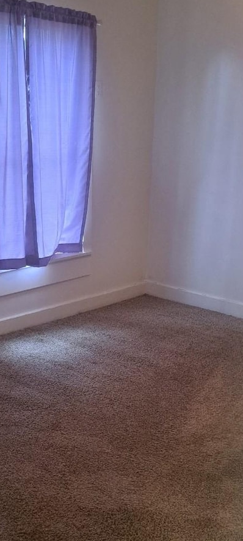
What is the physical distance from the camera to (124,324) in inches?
164

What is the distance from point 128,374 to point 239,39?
7.43 ft

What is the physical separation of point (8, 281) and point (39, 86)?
1155 mm

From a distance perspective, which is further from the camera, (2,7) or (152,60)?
(152,60)

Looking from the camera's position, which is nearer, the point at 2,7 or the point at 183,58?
the point at 2,7

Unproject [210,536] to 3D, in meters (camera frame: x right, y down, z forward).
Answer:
(0.31, 0.93, 2.10)

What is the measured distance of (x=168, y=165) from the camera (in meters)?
4.64

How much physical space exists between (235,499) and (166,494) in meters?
0.27

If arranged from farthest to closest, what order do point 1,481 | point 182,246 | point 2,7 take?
point 182,246, point 2,7, point 1,481

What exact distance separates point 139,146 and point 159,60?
0.60 metres

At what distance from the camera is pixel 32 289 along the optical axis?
3.99 m

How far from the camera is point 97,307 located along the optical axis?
4515 millimetres

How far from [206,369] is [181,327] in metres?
0.70

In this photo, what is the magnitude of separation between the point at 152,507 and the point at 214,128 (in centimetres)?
282

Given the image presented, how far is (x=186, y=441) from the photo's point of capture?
2.69m

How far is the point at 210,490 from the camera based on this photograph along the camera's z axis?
7.73 ft

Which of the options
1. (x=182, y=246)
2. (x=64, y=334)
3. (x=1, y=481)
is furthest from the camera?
(x=182, y=246)

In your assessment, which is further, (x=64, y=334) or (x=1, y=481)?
(x=64, y=334)

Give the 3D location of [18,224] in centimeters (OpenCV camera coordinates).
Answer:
(-61, -27, 365)

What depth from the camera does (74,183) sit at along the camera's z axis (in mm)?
4029

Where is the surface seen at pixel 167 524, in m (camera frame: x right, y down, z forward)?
(0.17, 0.90, 2.14)

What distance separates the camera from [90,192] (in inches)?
167

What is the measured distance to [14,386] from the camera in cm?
313
